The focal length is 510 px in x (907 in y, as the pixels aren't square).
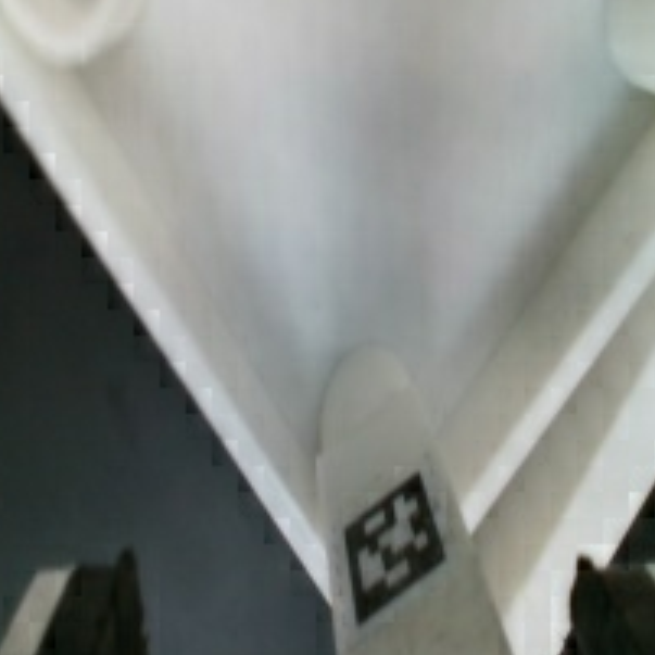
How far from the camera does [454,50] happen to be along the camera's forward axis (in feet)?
0.505

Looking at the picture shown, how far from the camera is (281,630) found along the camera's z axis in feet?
0.629

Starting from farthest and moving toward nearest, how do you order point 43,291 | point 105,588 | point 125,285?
point 43,291 → point 125,285 → point 105,588

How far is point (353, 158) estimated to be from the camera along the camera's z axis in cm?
15.7

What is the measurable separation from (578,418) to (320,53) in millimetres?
101

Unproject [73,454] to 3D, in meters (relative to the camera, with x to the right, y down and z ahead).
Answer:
(-0.084, 0.024, 0.169)

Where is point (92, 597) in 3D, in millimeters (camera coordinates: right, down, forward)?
(-34, 22, 74)

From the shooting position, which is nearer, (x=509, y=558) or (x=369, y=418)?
(x=369, y=418)

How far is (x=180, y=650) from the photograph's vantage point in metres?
0.189

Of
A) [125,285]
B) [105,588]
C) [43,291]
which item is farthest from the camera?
[43,291]

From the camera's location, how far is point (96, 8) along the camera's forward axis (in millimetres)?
119

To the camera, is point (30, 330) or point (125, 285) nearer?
point (125, 285)

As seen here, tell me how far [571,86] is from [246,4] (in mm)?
100

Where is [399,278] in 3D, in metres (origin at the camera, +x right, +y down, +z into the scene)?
(0.023, -0.009, 0.167)

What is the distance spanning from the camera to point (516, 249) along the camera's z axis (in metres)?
0.169

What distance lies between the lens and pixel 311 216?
160 millimetres

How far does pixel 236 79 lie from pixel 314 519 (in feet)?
0.253

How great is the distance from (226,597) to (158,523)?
29 millimetres

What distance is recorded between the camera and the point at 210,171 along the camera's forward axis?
0.504 ft

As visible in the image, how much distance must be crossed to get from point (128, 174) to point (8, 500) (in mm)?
77

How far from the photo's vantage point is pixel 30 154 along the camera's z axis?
149mm

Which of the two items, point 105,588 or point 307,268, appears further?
point 307,268

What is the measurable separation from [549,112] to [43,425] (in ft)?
0.556
